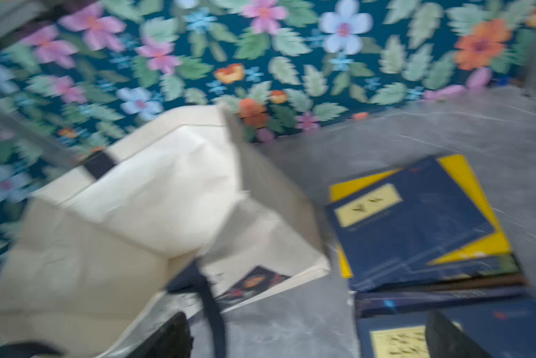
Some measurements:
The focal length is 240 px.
[INFO] the yellow book at (x=464, y=171) side relative to gripper (left/right): right
[INFO] the yellow book at (x=464, y=171) depth (from camera) (mm): 342
